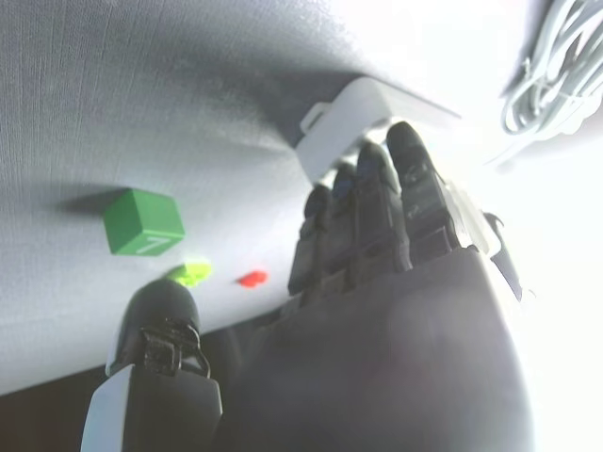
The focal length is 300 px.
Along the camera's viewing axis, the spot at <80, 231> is 0.187 m out.
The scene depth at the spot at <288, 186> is 0.249 m.
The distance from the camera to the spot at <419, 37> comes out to 0.160 m.
